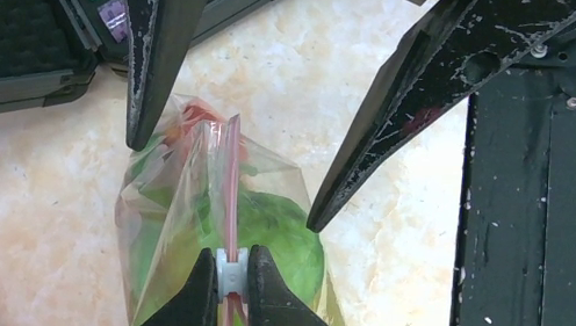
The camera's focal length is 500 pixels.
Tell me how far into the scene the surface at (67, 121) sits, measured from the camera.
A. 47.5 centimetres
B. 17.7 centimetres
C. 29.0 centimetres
A.
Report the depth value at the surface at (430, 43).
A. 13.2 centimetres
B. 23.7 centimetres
A.
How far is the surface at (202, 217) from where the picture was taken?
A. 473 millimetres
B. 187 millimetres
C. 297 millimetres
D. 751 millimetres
B.
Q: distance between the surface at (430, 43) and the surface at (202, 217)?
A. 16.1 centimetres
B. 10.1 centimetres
B.
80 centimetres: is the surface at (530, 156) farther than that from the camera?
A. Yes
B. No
B.
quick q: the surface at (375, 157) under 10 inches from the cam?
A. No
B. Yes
B.
